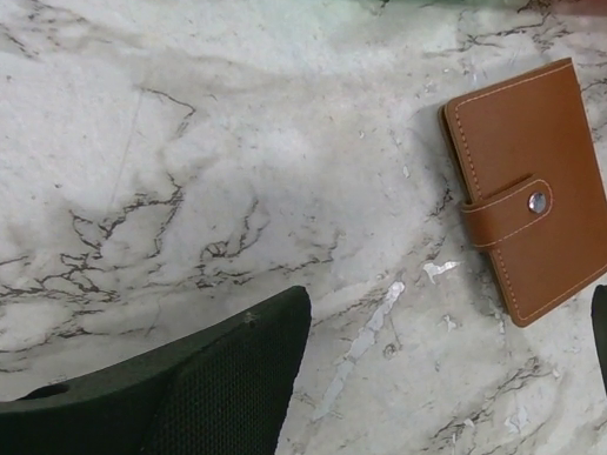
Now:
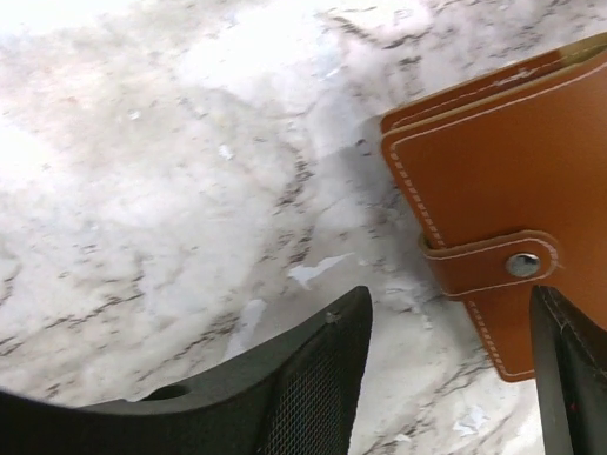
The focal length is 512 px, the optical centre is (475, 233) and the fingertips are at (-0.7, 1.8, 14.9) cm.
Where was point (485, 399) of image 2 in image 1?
[530, 403]
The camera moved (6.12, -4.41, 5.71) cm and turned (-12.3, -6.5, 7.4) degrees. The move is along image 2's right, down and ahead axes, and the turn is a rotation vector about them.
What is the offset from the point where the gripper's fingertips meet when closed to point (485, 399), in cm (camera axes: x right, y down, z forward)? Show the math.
In image 1: (530, 403)
Lens distortion: small
Without the rotation = (530, 403) rotated by (12.3, 6.5, -7.4) degrees = (600, 278)
Parallax in y = 278 - 399 = -121 px
Pixels from centre = 278 - 233 = 45 px
Depth = (focal length * move down - pixels from centre * move ahead) / parallax = (512 * (-4.41) - 45 * 5.71) / (-121) = (-2257.92 - 256.95) / (-121) = -2514.87 / (-121) = 20.8 cm
Right of the camera = (x - centre x) * depth / focal length = (485 - 475) * 20.8 / 512 = 0.4 cm
Down from the camera = (y - centre y) * depth / focal length = (399 - 233) * 20.8 / 512 = 6.7 cm
Offset = (right, down, depth) - fingertips = (0.4, 6.7, 20.8) - (-0.7, 1.8, 14.9) = (1.1, 4.9, 5.9) cm
Is that point where the fingertips would close? no
